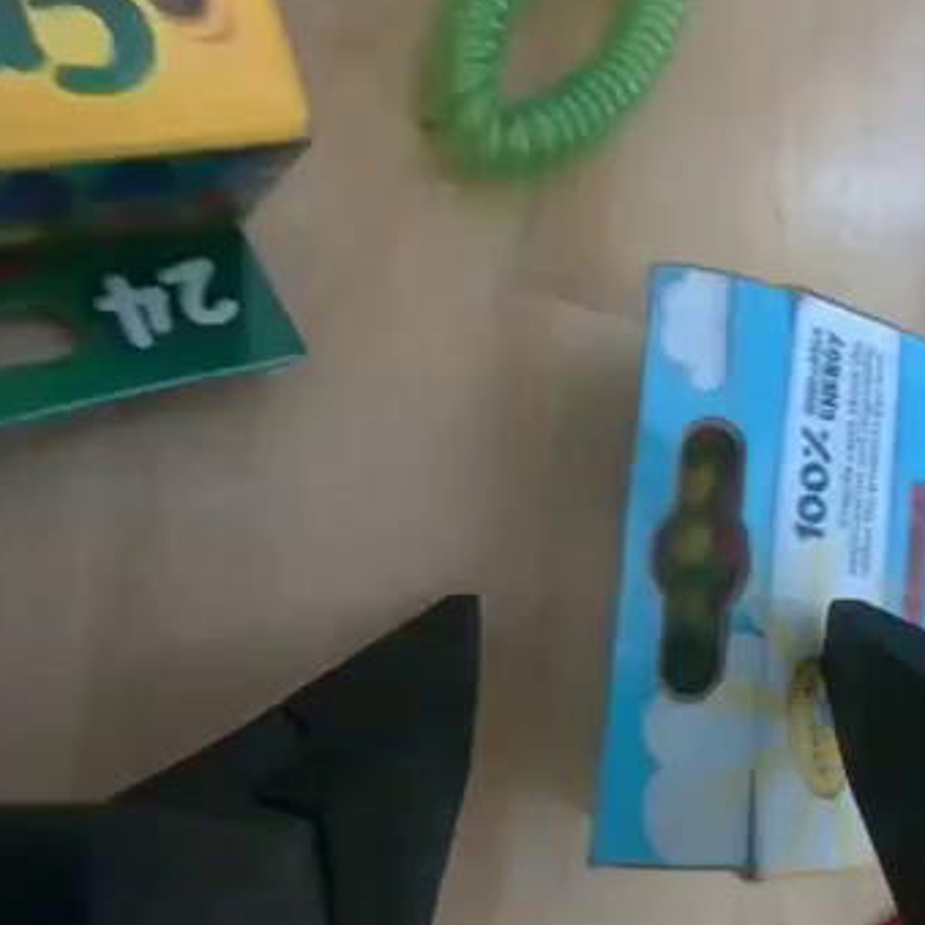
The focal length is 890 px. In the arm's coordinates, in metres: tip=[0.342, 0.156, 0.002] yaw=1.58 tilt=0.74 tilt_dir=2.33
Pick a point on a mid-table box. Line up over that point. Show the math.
Mid-table box: at (869, 568)
Spot straight below the gripper: (674, 629)
Gap right in the image ≈ 0.025 m
Gap up in the image ≈ 0.008 m
Image right, in the arm's axes = (cos(yaw), sin(yaw)) = (cos(1.58), sin(1.58)) = (-0.009, 1.000)
Image up, in the arm's axes = (-sin(yaw), cos(yaw)) = (-1.000, -0.009)
Move = gap right × image right + gap up × image up = 0.025 × (-0.009, 1.000) + 0.008 × (-1.000, -0.009) = (-0.008, 0.025) m
New position = tip + move = (0.342, 0.156) + (-0.008, 0.025) = (0.334, 0.181) m
Distance to move = √((-0.008)² + 0.025²) = 0.026 m
Lined up to begin with (within 0.02 m)? 0.026 ≥ 0.02, so no
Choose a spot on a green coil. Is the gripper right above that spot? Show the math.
Green coil: at (555, 53)
Spot straight below the gripper: (674, 629)
Gap right in the image ≈ -0.008 m
Gap up in the image ≈ 0.082 m
Image right, in the arm's axes = (cos(yaw), sin(yaw)) = (cos(1.58), sin(1.58)) = (-0.009, 1.000)
Image up, in the arm's axes = (-sin(yaw), cos(yaw)) = (-1.000, -0.009)
Move = gap right × image right + gap up × image up = -0.008 × (-0.009, 1.000) + 0.082 × (-1.000, -0.009) = (-0.082, -0.009) m
New position = tip + move = (0.342, 0.156) + (-0.082, -0.009) = (0.260, 0.147) m
Distance to move = √((-0.082)² + (-0.009)²) = 0.082 m
Lined up (within 0.02 m)? 0.082 ≥ 0.02, so no
